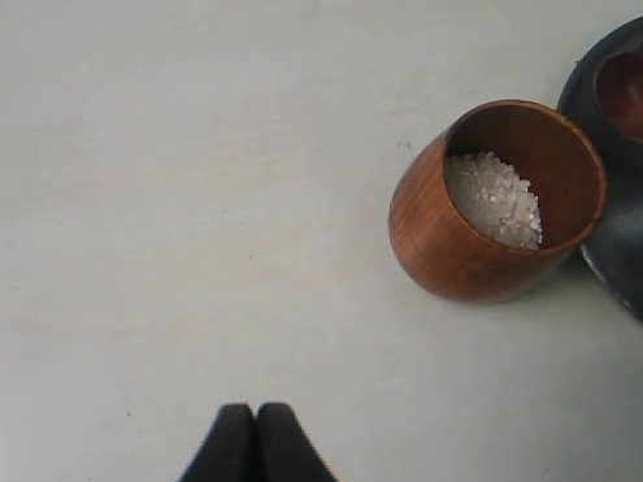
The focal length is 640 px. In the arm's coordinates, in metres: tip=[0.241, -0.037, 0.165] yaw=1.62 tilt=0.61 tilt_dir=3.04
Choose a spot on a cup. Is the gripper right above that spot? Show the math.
Cup: at (461, 265)
Where the gripper would land: (210, 448)
Offset right in the image ≈ 0.097 m
Offset up in the image ≈ 0.071 m
Image right, in the arm's axes = (cos(yaw), sin(yaw)) = (cos(1.62), sin(1.62)) = (-0.049, 0.999)
Image up, in the arm's axes = (-sin(yaw), cos(yaw)) = (-0.999, -0.049)
Move = offset right × image right + offset up × image up = 0.097 × (-0.049, 0.999) + 0.071 × (-0.999, -0.049) = (-0.076, 0.093) m
New position = tip + move = (0.241, -0.037) + (-0.076, 0.093) = (0.165, 0.056) m
Distance to move = √((-0.076)² + 0.093²) = 0.120 m
Lined up (within 0.02 m)? 0.120 ≥ 0.02, so no
